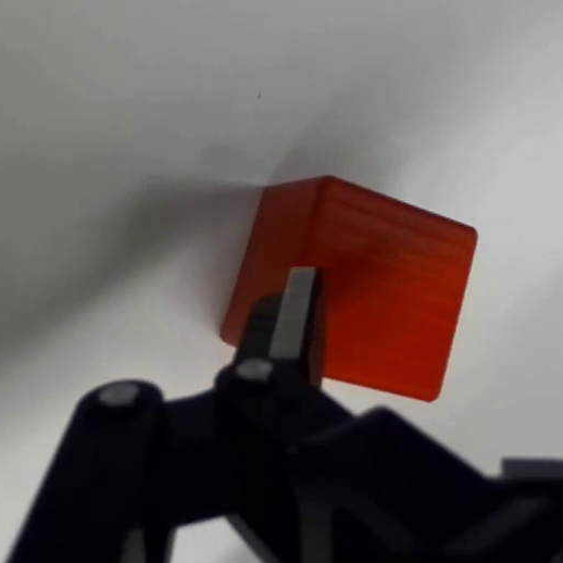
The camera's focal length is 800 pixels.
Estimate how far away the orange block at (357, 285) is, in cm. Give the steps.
Actual size ≈ 6.5 cm
Edge pixels: (245, 251), (458, 317)
Apparent size = √((458 − 245)² + (317 − 251)²) = 223 px
Depth = focal length × actual size / apparent size = 800 × 6.5 / 223 = 23.3 cm
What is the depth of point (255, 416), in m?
0.108
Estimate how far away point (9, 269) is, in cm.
21.1
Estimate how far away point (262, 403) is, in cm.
11.1
